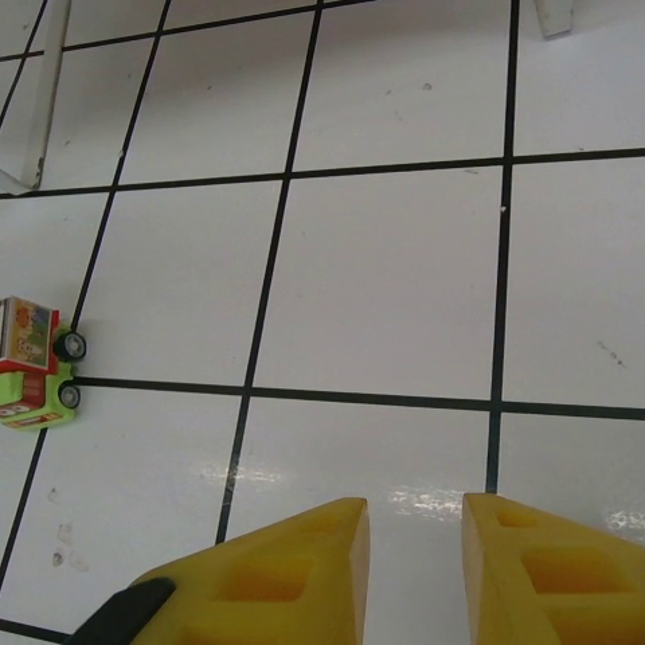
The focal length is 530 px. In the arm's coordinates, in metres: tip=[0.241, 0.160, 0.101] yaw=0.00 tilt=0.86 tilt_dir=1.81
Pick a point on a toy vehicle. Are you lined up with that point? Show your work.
Toy vehicle: at (24, 350)
Going straight down, the gripper lands at: (487, 525)
Error right in the picture ≈ -0.179 m
Error up in the picture ≈ 0.069 m
Picture right, in the arm's axes = (cos(yaw), sin(yaw)) = (cos(0.00), sin(0.00)) = (1.000, 0.000)
Picture up, in the arm's axes = (-sin(yaw), cos(yaw)) = (0.000, 1.000)
Move = error right * picture right + error up * picture up = -0.179 * (1.000, 0.000) + 0.069 * (0.000, 1.000) = (-0.179, 0.069) m
Target = tip + move = (0.241, 0.160) + (-0.179, 0.069) = (0.062, 0.229) m
Distance to move = sqrt((-0.179)^2 + 0.069^2) = 0.192 m
Lined up (within 0.02 m)? 0.192 >= 0.02, so no
